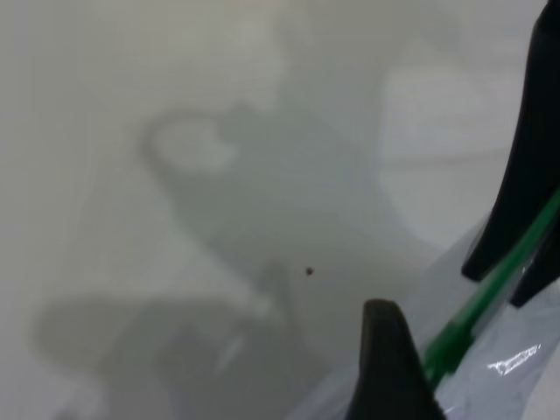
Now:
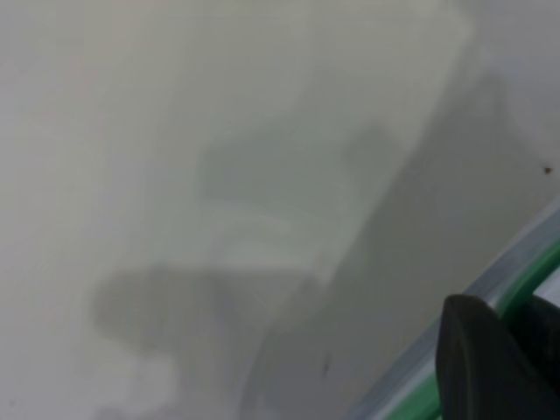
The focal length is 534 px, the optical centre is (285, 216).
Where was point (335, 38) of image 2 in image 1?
[91, 194]
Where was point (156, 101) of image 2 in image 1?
out of view
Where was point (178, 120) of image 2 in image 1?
out of view
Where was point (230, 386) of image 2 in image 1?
out of view
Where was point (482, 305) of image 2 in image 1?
on the gripper
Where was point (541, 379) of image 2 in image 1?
on the gripper
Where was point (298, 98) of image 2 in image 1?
[58, 258]
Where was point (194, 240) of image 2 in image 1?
out of view
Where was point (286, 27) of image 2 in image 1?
[40, 191]
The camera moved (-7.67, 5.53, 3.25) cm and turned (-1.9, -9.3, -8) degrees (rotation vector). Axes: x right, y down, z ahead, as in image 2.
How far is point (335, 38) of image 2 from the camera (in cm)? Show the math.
In image 1: (91, 194)
Lens distortion: small
Corrected for the turn = (91, 194) rotated by (1.9, 9.3, 8) degrees = (190, 158)
Parallax in x = 190 - 335 = -145 px
Pixels from centre = 190 - 285 = -95 px
Depth = (focal length · move right - pixels from centre · move ahead) / parallax = (534 · (-7.67) - (-95) · 3.25) / (-145) = (-4095.78 - (-308.75)) / (-145) = -3787.03 / (-145) = 26.1 cm
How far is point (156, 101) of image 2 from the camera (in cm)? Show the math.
In image 1: out of view, so can't triangulate
Depth ≈ 24.7 cm
